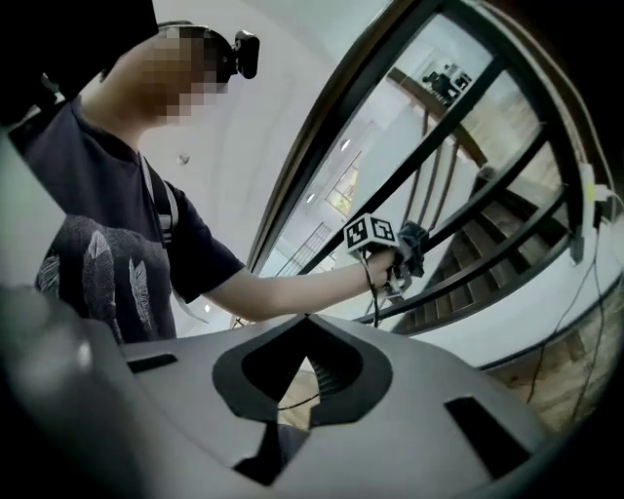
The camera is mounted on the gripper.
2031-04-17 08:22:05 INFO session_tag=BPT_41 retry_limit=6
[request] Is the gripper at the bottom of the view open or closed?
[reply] It looks open, with a gap
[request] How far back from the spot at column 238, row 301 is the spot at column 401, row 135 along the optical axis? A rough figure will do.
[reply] 896 millimetres
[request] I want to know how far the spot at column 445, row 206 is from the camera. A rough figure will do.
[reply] 1254 millimetres
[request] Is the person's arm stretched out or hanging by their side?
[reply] The person's arm is stretched out toward the railing.
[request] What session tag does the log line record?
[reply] BPT_41
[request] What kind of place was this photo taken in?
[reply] Indoors, beside a staircase
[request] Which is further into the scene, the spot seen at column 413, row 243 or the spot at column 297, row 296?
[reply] the spot seen at column 413, row 243
